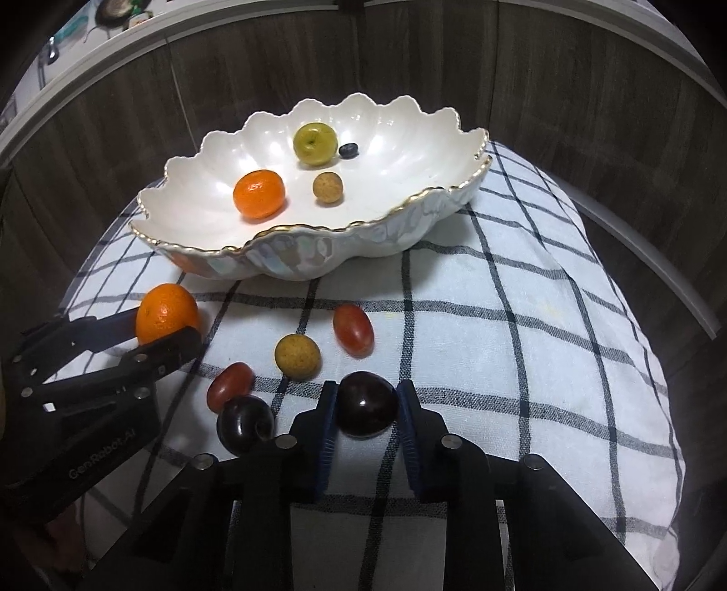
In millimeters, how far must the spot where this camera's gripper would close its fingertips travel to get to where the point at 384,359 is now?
19

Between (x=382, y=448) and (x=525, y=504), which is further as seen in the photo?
(x=382, y=448)

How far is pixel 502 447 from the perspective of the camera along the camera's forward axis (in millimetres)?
107

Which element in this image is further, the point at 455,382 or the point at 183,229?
the point at 183,229

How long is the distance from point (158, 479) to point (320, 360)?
11.8cm

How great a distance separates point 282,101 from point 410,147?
1.531ft

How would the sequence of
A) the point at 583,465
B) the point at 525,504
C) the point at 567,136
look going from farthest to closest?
1. the point at 567,136
2. the point at 583,465
3. the point at 525,504

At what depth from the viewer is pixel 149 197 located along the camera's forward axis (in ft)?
0.541

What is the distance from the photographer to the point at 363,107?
25.8 cm

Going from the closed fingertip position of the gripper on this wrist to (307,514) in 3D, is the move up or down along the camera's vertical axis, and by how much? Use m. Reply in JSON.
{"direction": "down", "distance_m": 0.050}

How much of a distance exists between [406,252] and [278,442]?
0.149 metres

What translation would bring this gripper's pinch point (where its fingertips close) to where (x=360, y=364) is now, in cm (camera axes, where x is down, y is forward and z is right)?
(-1.0, 1.2, -0.5)

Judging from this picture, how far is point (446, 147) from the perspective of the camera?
0.689 feet

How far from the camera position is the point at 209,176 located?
23.2 cm

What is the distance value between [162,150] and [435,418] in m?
0.645

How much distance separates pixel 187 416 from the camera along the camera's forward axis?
12.4 centimetres

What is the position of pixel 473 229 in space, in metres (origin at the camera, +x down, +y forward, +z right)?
(-0.064, 0.199, 0.082)

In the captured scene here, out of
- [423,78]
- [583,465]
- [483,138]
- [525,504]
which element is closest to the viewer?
[525,504]

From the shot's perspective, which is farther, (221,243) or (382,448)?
(221,243)

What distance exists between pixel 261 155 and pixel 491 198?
25.1 centimetres

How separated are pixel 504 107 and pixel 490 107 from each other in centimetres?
2.8

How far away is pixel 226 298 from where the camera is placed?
0.570 ft

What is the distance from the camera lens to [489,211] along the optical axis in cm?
21.3

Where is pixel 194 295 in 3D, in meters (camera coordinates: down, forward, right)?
(-0.013, 0.179, -0.128)

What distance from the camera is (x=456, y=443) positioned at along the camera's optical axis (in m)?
0.073

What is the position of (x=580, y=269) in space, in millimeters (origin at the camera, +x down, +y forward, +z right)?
(-33, 165, 161)

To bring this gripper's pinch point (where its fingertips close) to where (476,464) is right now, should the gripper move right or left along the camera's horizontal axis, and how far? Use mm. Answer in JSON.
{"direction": "right", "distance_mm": 28}
